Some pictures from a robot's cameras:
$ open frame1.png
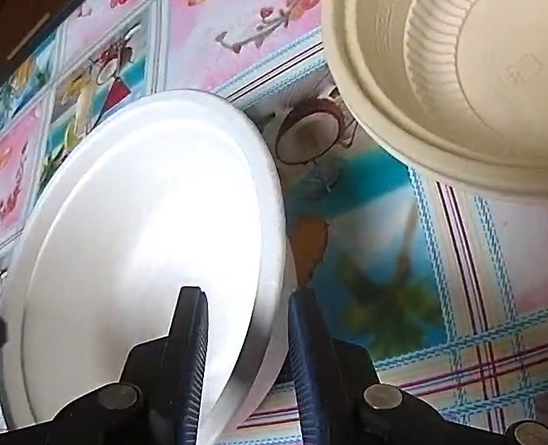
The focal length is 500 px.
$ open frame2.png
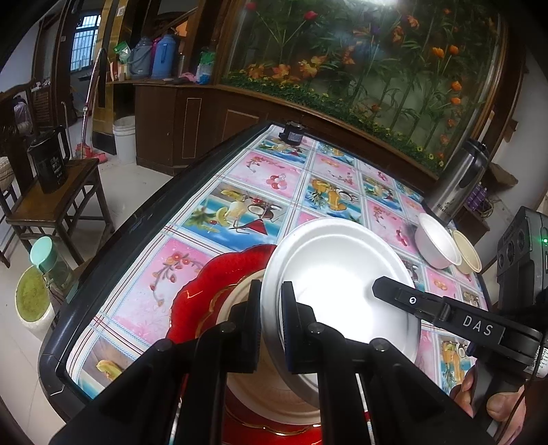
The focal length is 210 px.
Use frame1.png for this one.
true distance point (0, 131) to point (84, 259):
13.5 inches
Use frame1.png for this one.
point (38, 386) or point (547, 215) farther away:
point (38, 386)
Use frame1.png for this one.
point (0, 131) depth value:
18.5 inches
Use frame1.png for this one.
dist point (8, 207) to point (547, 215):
15.4 inches
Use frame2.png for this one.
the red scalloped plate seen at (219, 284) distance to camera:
6.4 inches
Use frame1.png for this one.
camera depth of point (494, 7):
6.5 inches
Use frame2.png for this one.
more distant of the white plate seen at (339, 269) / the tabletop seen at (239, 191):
the tabletop
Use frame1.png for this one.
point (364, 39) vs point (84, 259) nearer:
point (364, 39)
